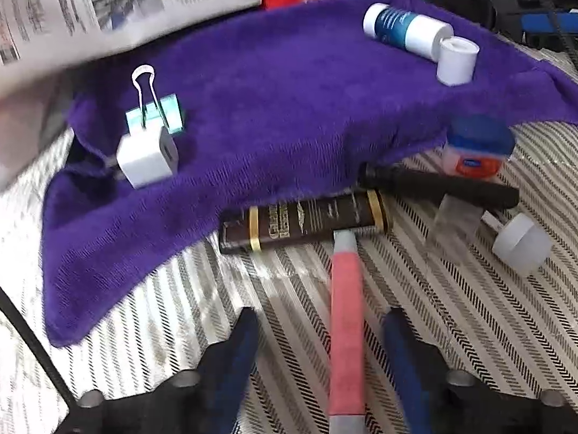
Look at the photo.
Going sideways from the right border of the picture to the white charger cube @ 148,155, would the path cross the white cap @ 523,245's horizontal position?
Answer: Yes
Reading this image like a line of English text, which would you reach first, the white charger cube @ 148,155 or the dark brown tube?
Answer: The white charger cube
